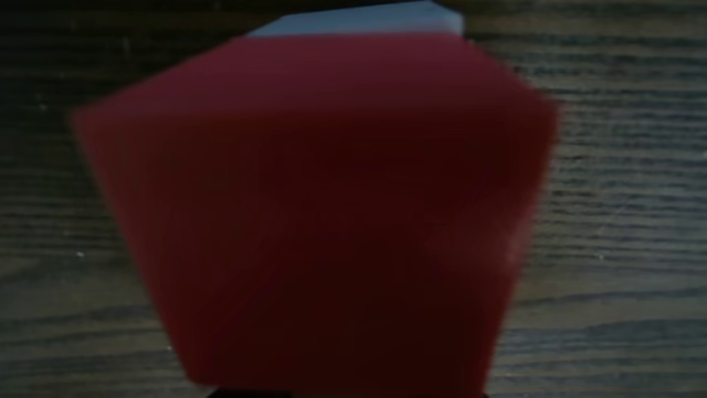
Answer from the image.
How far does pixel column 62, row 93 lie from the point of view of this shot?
~73mm.
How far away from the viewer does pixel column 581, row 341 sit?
~102mm.
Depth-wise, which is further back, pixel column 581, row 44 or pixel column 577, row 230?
Pixel column 577, row 230.
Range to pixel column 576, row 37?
~62mm.
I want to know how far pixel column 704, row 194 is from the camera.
~76mm.
